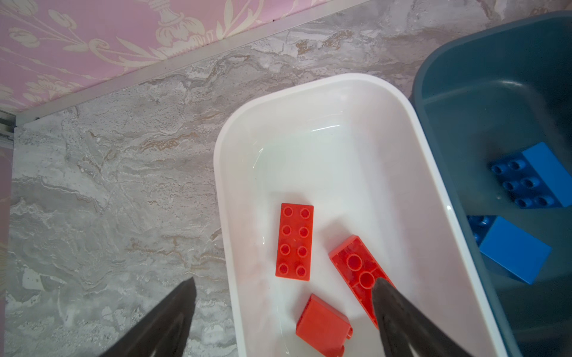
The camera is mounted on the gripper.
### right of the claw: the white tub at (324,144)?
yes

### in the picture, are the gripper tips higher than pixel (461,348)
yes

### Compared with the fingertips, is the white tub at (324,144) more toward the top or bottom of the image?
top

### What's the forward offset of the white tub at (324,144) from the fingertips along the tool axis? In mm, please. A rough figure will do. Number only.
147

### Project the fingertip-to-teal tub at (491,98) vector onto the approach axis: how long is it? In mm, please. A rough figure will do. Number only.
154

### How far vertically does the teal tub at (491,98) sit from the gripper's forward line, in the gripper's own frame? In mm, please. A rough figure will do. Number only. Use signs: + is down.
-61

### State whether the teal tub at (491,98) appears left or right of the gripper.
right

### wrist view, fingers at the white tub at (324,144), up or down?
up

